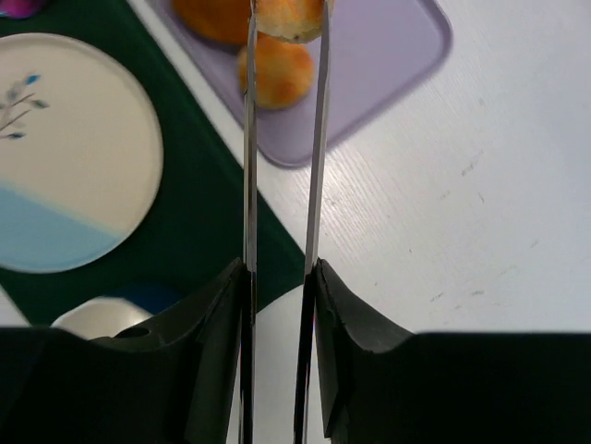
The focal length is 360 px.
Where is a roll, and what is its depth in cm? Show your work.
Pixel: (287, 16)
Endpoints: (258, 21), (321, 21)
Span in the image = 321 - 258 = 63 px
Real span: about 3.3 cm
Depth = focal length * real span / span in the image = 360 * 3.3 / 63 = 18.9 cm
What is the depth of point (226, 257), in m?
0.336
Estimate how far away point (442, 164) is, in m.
0.364
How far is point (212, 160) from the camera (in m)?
0.333
